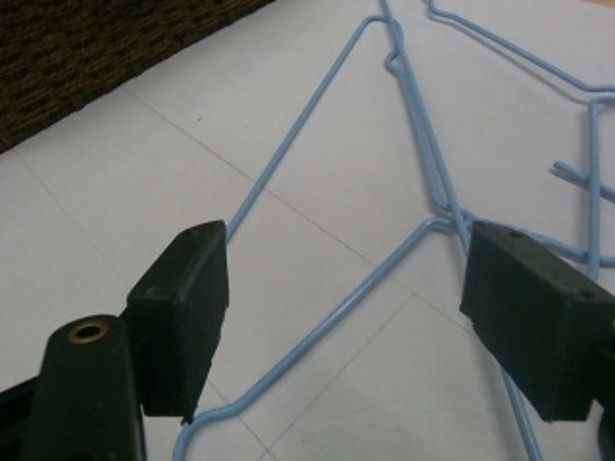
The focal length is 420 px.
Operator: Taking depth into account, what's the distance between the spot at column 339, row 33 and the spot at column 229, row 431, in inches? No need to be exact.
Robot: about 12 in
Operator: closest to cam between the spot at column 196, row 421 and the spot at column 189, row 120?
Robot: the spot at column 196, row 421
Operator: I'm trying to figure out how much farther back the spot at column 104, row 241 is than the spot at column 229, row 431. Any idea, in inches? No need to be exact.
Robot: about 3 in
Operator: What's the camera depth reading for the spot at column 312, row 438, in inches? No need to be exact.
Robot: about 6 in
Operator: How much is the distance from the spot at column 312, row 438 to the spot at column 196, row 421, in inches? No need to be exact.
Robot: about 2 in
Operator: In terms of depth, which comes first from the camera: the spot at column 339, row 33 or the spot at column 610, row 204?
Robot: the spot at column 610, row 204
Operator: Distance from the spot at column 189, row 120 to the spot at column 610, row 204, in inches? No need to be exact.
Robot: about 10 in
